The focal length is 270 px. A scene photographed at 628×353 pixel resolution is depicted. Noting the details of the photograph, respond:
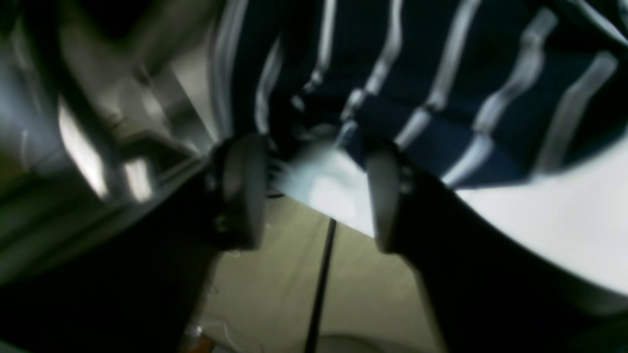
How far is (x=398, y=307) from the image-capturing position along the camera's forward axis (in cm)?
114.6

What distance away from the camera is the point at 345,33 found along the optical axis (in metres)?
0.107

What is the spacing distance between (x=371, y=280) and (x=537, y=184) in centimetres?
106.6

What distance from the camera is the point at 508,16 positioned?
97 mm

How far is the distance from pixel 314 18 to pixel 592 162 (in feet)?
0.458

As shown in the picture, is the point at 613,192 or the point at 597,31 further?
the point at 613,192

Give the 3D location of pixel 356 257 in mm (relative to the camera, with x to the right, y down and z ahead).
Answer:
(166, 316, 1059)

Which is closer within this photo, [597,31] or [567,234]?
[597,31]

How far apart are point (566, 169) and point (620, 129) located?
0.024 meters

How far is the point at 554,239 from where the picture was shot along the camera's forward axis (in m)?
0.145

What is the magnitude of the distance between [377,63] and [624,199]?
0.140 metres

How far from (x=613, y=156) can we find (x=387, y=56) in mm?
112

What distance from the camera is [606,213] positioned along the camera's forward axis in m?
0.134

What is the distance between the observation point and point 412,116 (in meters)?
0.119

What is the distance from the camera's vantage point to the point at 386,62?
0.110m

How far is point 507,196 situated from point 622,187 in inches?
2.10

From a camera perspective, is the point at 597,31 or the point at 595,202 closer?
the point at 597,31

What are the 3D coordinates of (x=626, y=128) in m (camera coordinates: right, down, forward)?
(0.127, -0.020, 0.107)

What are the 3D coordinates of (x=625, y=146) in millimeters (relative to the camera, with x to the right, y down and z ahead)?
(134, -13, 114)

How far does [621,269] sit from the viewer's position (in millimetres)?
147

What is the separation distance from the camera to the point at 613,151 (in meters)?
0.117
